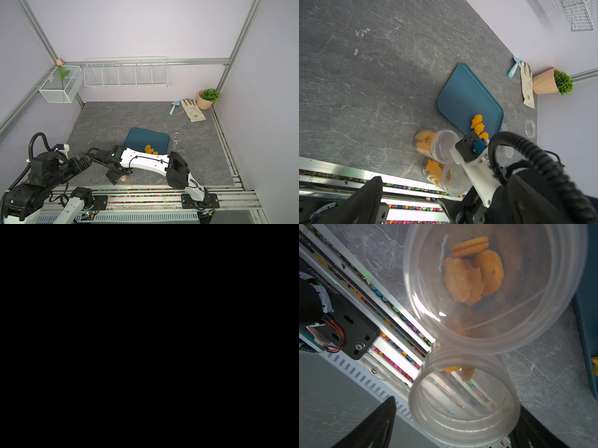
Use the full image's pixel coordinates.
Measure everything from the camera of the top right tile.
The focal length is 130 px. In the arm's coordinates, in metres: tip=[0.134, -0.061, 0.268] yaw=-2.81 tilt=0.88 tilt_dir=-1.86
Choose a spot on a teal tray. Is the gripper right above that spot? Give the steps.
Teal tray: at (465, 97)
Going straight down, the gripper lands at: (380, 154)
Offset right in the image: about 0.266 m
Offset up in the image: about 0.172 m
Image right, in the arm's axes = (cos(yaw), sin(yaw)) = (cos(-2.81), sin(-2.81)) = (-0.946, -0.326)
Image up, in the arm's axes = (-sin(yaw), cos(yaw)) = (0.326, -0.946)
Move = offset right * image right + offset up * image up = 0.266 * (-0.946, -0.326) + 0.172 * (0.326, -0.946) = (-0.196, -0.249) m
New position = tip + move = (0.134, -0.061) + (-0.196, -0.249) = (-0.062, -0.310) m
Distance to move = sqrt((-0.196)^2 + (-0.249)^2) = 0.317 m
Lined up (within 0.02 m)? 0.317 >= 0.02, so no
